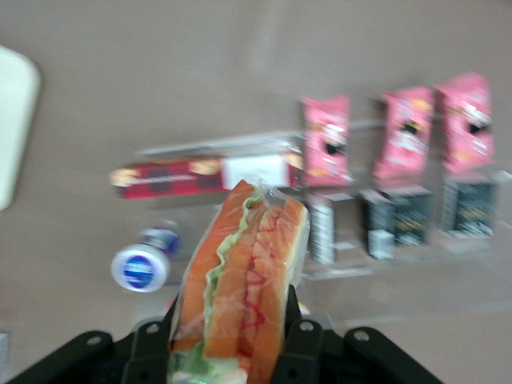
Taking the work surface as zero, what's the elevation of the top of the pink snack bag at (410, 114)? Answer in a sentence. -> Measured up from the work surface, the highest point of the pink snack bag at (410, 114) is at 70mm.
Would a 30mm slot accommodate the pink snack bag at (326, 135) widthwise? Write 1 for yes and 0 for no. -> 0
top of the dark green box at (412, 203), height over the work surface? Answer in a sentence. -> The top of the dark green box at (412, 203) is 123mm above the work surface.
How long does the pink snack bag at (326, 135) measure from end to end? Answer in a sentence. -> Measured along its longest side, the pink snack bag at (326, 135) is about 118mm.
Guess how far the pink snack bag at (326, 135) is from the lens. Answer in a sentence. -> The camera is separated from the pink snack bag at (326, 135) by 418mm.
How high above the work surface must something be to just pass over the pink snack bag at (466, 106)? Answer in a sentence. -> The top of the pink snack bag at (466, 106) is 68mm above the work surface.
